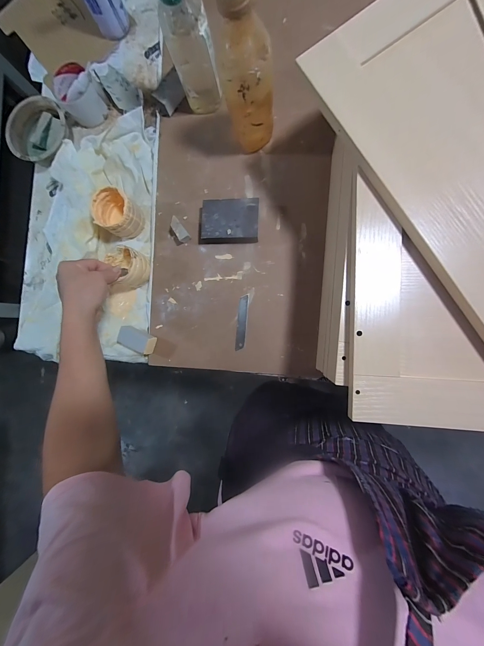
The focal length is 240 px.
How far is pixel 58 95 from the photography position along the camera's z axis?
46.0 cm

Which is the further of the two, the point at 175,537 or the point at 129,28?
the point at 129,28

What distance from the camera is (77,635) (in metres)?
0.14

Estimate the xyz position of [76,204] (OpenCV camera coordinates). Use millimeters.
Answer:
(-316, -225, 455)

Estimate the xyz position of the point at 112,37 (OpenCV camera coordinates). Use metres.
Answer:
(-0.266, -0.587, 0.491)

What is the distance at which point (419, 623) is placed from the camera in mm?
130

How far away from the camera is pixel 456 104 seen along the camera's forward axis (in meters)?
0.25

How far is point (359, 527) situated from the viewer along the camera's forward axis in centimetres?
19.0

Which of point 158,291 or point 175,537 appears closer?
point 175,537

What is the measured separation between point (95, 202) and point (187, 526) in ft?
1.66

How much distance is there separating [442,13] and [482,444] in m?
1.65

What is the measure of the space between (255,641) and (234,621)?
0.02 meters

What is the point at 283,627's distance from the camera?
0.452 feet

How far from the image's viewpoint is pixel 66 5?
0.51 m

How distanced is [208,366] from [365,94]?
42.1 cm

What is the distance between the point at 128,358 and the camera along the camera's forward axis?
0.47 metres

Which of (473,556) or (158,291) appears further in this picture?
(158,291)

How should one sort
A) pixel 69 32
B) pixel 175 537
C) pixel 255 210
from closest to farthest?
pixel 175 537
pixel 255 210
pixel 69 32

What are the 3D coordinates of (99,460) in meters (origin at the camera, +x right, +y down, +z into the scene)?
(-0.178, 0.172, 0.298)

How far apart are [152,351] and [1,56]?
1788 mm

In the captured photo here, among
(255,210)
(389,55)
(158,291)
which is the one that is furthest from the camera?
(158,291)

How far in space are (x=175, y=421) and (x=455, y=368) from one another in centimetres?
144.0

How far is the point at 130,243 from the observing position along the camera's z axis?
48.1 centimetres
